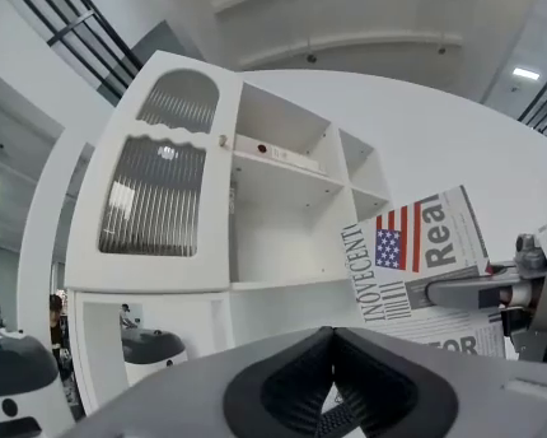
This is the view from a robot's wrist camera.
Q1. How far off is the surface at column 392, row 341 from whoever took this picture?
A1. 7.0 cm

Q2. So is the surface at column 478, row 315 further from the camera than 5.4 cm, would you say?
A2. yes

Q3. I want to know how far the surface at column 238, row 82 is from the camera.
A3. 57.0 cm

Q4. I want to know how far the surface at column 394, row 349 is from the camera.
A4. 6.3 cm

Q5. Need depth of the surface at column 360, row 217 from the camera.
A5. 86.0 cm

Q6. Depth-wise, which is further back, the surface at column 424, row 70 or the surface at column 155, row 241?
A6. the surface at column 424, row 70

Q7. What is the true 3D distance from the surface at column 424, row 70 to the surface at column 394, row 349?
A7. 494.6 cm

